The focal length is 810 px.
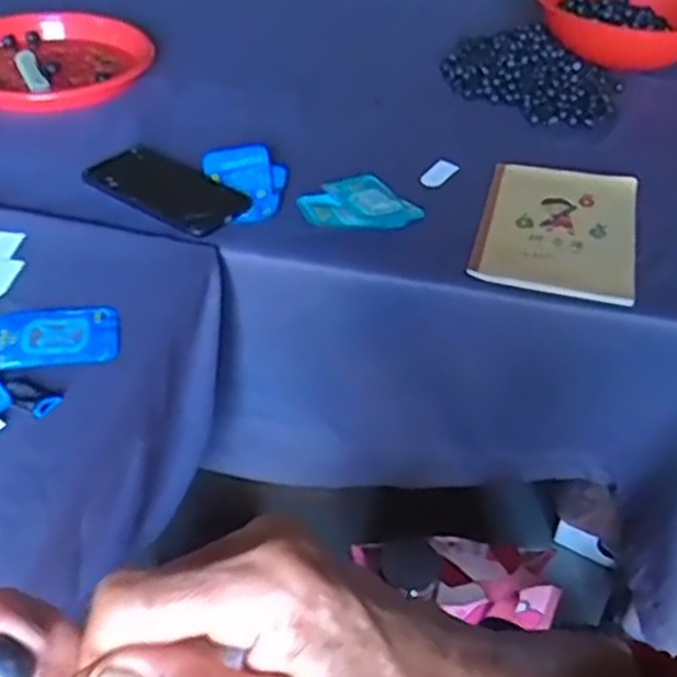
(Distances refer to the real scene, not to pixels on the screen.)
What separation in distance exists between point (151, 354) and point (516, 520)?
68.8cm

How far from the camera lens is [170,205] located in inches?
30.46

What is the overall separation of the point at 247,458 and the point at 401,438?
16.6 centimetres

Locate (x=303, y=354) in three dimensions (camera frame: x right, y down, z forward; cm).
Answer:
(-3.4, 1.7, 81.0)

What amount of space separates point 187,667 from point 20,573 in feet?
1.080

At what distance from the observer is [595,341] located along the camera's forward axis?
71.4cm

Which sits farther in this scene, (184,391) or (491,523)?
(491,523)

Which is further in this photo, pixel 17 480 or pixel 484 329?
pixel 484 329

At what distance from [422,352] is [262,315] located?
0.158 meters

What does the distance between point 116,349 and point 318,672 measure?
17.49 inches

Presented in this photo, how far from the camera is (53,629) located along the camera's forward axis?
0.223 meters

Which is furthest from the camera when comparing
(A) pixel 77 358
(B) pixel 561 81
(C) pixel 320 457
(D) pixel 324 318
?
(B) pixel 561 81

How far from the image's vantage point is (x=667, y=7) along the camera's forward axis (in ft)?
3.500

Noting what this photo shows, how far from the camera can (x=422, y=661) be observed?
9.35 inches

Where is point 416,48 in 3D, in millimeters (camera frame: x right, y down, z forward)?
(97, -353, 1014)

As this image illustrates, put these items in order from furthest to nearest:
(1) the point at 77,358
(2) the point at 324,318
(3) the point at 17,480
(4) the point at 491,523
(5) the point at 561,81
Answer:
1. (4) the point at 491,523
2. (5) the point at 561,81
3. (2) the point at 324,318
4. (1) the point at 77,358
5. (3) the point at 17,480

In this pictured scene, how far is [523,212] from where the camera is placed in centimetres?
78.6

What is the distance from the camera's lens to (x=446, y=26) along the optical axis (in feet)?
3.426

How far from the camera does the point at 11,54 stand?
1.023 meters

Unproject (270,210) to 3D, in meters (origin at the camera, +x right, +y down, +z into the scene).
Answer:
(-0.062, -0.119, 0.776)

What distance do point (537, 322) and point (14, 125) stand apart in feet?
1.893

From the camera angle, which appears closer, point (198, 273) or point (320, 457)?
point (198, 273)

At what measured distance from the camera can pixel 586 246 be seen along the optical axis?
0.754 m
